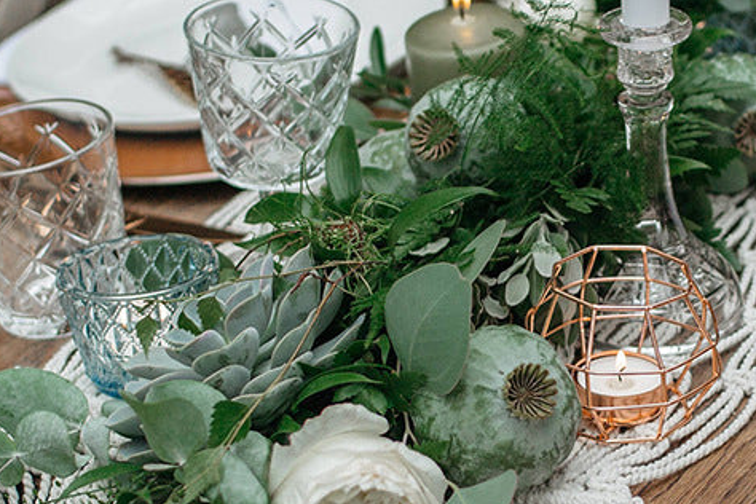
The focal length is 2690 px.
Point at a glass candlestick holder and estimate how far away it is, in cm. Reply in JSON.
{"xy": [653, 157], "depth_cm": 120.6}
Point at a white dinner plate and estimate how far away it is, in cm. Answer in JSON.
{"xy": [171, 0], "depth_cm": 157.0}
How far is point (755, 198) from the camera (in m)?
1.341
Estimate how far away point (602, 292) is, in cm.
120.8
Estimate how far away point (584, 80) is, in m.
1.211
